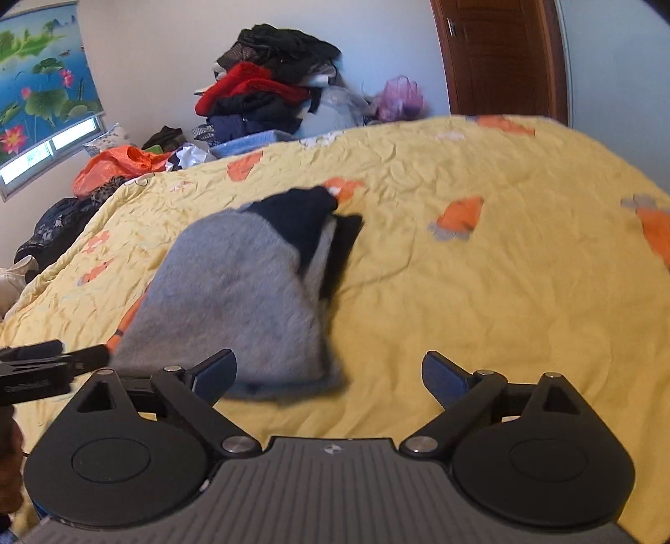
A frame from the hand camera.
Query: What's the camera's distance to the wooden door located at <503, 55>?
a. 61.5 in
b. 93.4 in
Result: a.
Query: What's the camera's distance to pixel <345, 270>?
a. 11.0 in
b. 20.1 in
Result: a.
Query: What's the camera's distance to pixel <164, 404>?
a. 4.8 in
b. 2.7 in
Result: b.
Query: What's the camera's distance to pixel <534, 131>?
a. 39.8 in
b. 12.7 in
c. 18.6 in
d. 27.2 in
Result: c.
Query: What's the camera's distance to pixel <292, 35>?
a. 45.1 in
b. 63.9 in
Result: b.
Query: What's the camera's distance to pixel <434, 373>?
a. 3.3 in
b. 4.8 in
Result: b.
